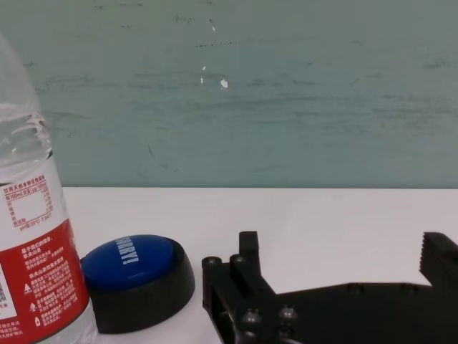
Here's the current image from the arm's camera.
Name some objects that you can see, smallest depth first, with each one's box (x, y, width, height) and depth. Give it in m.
1. clear plastic water bottle: [0, 34, 97, 310], 0.219 m
2. blue push button: [82, 235, 92, 56], 0.290 m

